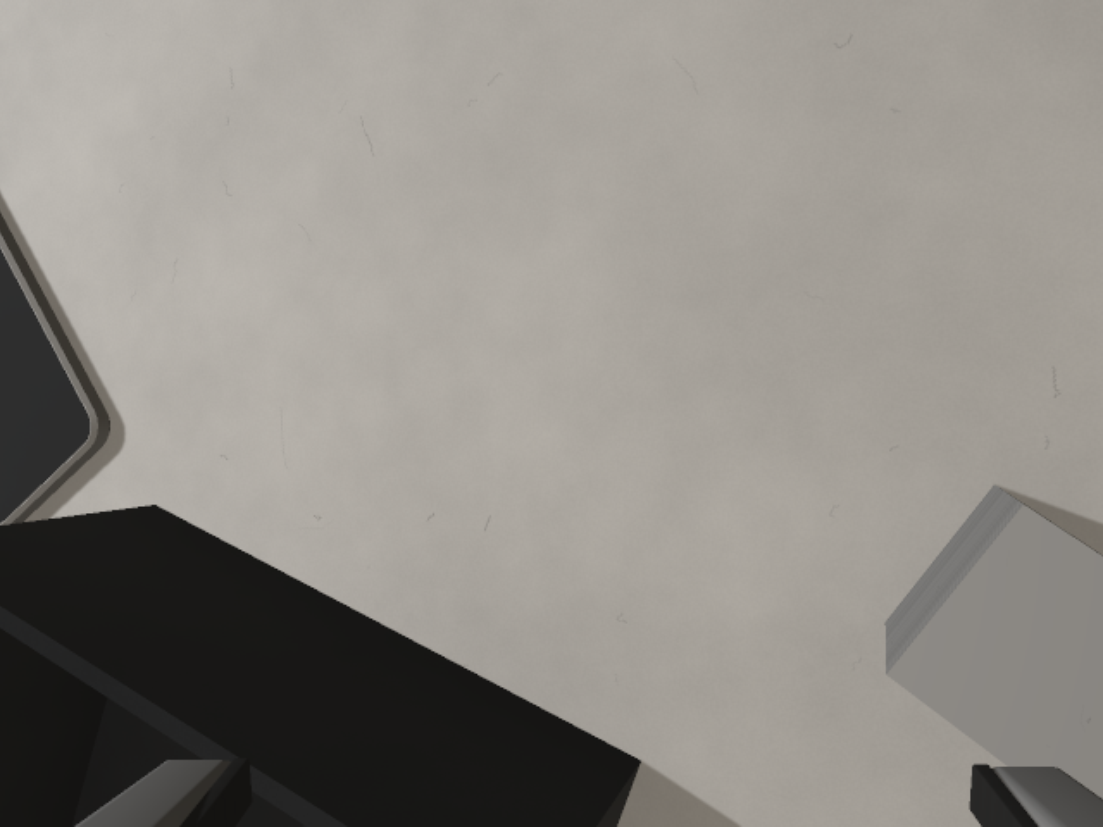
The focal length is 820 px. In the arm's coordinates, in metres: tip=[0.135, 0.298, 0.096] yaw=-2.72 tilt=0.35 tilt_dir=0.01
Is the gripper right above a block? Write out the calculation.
Block: at (1050, 648)
Where the gripper would land: (779, 546)
Gap right in the picture ≈ 0.058 m
Gap up in the picture ≈ -0.010 m
Picture right, in the arm's axes = (cos(yaw), sin(yaw)) = (cos(-2.72), sin(-2.72)) = (-0.912, -0.409)
Picture up, in the arm's axes = (-sin(yaw), cos(yaw)) = (0.409, -0.912)
Move = gap right × picture right + gap up × picture up = 0.058 × (-0.912, -0.409) + (-0.010) × (0.409, -0.912) = (-0.057, -0.015) m
Goal = tip + move = (0.135, 0.298) + (-0.057, -0.015) = (0.078, 0.283) m
Distance to move = √((-0.057)² + (-0.015)²) = 0.059 m
Lined up (within 0.02 m)? 0.059 ≥ 0.02, so no
